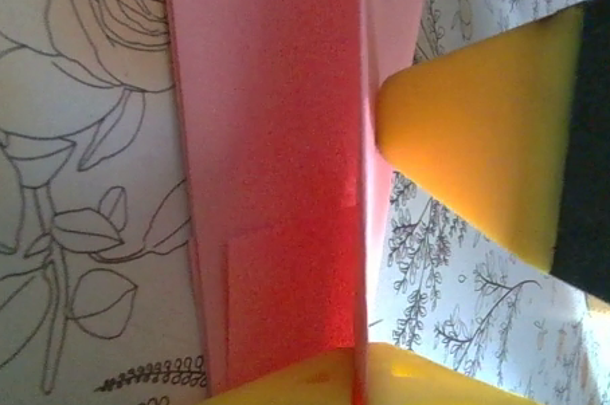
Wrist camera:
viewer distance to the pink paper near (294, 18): 9.4 centimetres
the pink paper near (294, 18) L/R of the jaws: left
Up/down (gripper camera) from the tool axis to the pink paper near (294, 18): up
